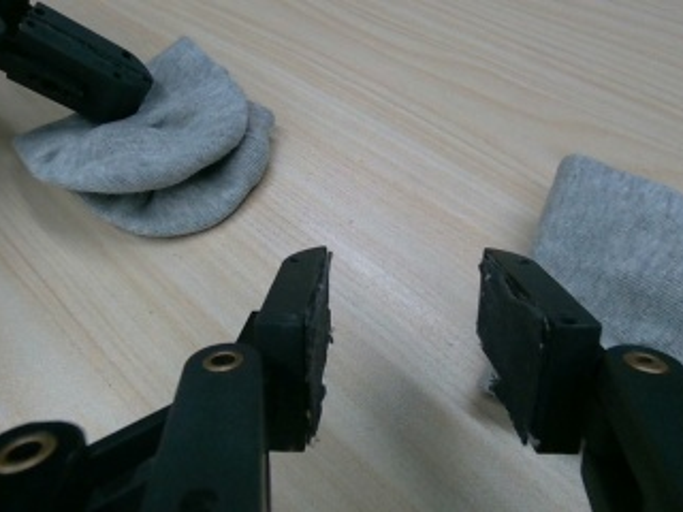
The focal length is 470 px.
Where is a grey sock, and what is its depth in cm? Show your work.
Location: (178, 210)
Edges: (116, 225), (267, 147)
Span in pixels = √((267 - 116)² + (225 - 147)²) = 170 px
Real span ≈ 6.0 cm
Distance from the camera = focal length · real span / span in pixels = 470 · 6.0 / 170 = 16.6 cm
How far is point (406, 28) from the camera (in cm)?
23.2
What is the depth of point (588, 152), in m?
0.182
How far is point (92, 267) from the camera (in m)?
0.154
